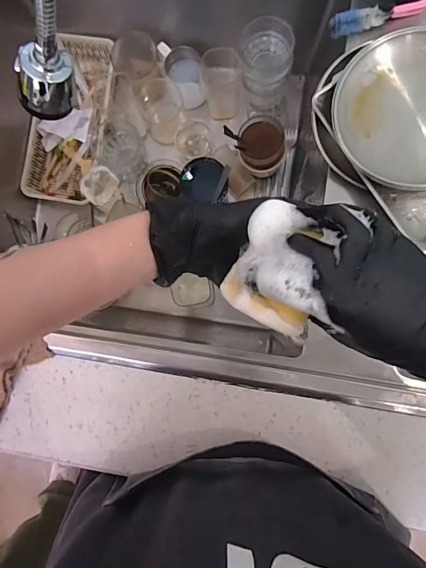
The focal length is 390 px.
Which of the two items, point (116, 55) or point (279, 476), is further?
point (116, 55)

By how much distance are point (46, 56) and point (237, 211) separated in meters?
0.218

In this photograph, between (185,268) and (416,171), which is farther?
(416,171)

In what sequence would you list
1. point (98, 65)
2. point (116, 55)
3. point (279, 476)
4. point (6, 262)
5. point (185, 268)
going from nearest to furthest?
point (6, 262) < point (185, 268) < point (279, 476) < point (116, 55) < point (98, 65)

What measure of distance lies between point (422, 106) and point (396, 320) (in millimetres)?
309

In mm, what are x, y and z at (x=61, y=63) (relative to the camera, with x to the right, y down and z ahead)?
(-136, -198, 347)

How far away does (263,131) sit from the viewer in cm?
64.1

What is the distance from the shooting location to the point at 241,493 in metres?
0.339

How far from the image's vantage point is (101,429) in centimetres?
44.3

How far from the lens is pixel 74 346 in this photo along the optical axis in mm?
447

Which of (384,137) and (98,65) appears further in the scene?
(98,65)

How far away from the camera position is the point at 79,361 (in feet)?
1.467

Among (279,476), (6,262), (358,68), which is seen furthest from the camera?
(358,68)

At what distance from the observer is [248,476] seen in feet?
1.239

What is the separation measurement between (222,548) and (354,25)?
52.2 cm

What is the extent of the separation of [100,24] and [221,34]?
0.219 meters

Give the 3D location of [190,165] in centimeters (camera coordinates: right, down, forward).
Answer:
(-3.6, -19.1, 62.9)

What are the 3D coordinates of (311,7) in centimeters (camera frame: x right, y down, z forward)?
(15.9, -44.8, 63.3)

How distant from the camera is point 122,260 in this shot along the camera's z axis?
27.1 cm

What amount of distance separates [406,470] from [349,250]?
0.313 metres

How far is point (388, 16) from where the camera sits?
0.438 meters

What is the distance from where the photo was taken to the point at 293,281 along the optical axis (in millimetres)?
243

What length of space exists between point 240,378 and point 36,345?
23.4cm
